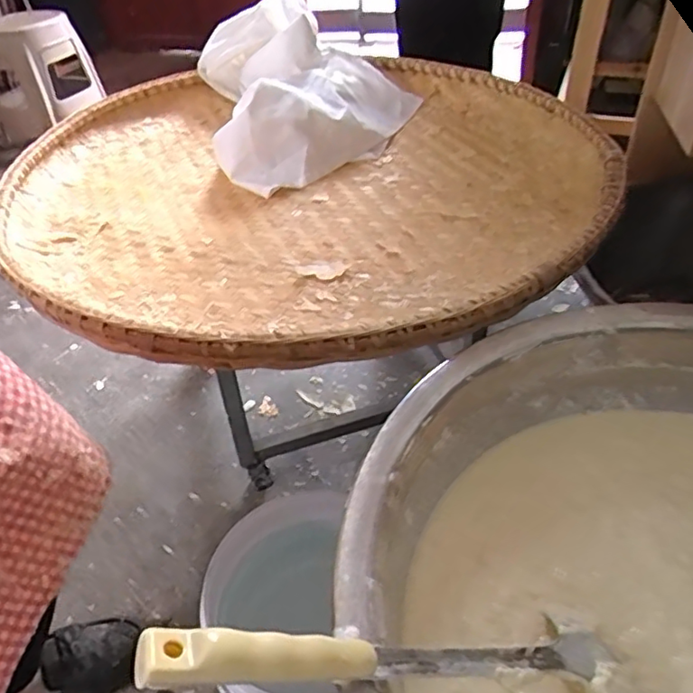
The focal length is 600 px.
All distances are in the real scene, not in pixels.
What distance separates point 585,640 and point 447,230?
456mm

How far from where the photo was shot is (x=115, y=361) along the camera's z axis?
1.13 metres

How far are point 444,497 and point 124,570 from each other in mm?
529

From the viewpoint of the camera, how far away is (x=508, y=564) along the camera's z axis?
0.48 metres

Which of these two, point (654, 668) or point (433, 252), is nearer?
point (654, 668)

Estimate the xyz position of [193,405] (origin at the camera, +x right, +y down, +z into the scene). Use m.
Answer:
(-0.270, 0.103, 1.053)

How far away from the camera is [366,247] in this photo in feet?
2.33

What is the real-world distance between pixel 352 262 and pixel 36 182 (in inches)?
19.94

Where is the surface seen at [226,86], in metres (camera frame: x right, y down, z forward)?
(-0.217, -0.470, 1.068)

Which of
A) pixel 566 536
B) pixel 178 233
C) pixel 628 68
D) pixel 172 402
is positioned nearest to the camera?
pixel 566 536

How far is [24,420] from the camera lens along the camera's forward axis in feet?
1.47

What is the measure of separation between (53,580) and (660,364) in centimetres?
55.8

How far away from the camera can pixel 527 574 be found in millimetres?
479

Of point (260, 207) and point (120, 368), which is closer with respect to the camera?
point (260, 207)

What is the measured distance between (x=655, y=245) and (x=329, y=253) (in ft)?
2.54

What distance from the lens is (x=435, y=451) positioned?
1.623 ft

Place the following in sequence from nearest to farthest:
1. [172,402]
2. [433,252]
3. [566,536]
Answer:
1. [566,536]
2. [433,252]
3. [172,402]

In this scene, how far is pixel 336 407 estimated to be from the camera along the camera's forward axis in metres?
1.02

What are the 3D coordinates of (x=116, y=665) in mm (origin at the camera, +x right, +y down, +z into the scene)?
(-268, 371, 699)

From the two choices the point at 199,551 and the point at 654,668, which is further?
the point at 199,551

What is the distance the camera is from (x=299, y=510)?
2.438ft

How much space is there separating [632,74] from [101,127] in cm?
115.8

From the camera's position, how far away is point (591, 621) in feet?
1.48
